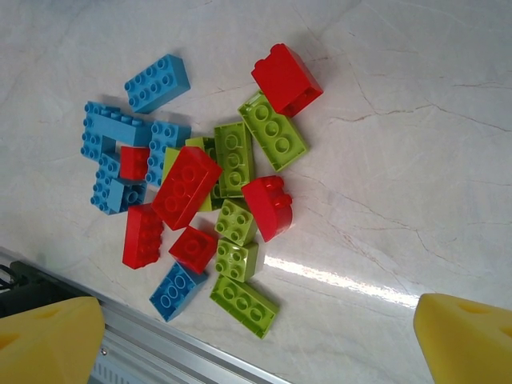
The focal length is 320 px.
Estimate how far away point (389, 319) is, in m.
0.24
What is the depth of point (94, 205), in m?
0.36
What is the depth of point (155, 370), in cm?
37.2
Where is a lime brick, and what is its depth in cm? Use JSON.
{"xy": [272, 132], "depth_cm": 25.6}
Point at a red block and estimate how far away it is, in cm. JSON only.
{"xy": [286, 78], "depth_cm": 22.2}
